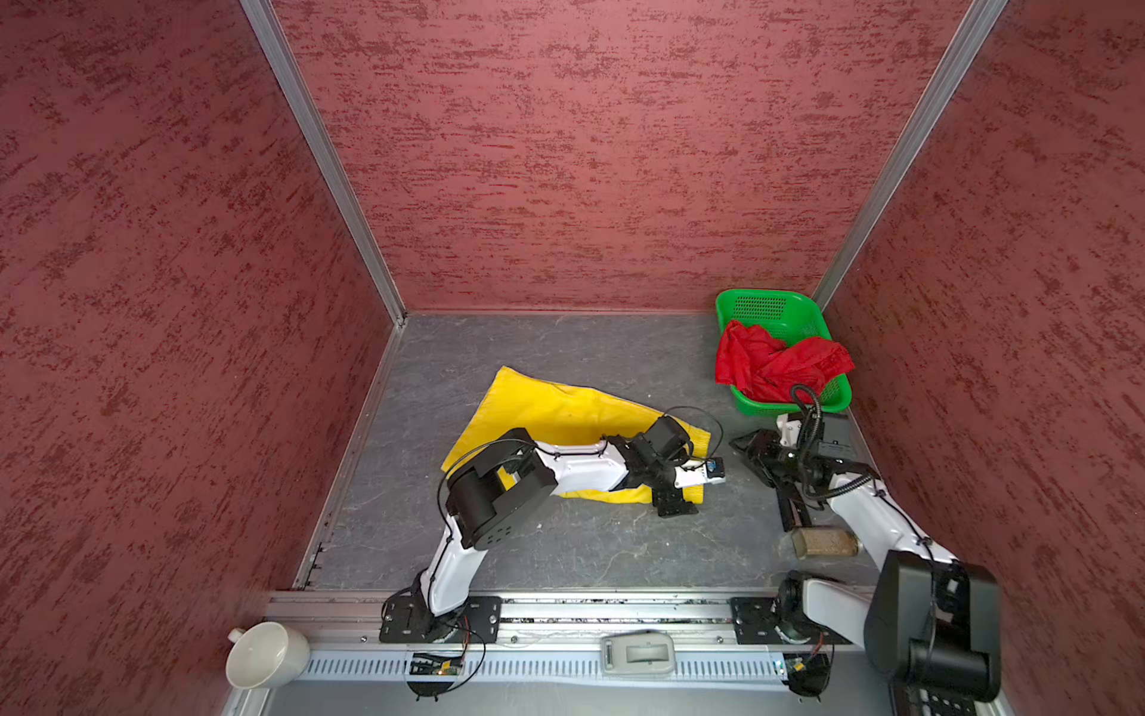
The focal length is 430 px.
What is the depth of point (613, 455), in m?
0.655
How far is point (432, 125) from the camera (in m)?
0.867
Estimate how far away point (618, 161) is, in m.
0.922
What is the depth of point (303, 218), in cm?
86.0
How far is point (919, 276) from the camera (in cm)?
88.0
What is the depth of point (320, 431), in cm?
91.3
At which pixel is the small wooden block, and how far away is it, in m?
(807, 542), 0.800 m
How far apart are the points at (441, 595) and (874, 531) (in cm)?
57.3
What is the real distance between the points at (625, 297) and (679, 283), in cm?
15.3
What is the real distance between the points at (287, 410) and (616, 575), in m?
0.693
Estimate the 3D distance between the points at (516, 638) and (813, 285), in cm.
111.0
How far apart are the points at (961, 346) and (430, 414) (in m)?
1.088
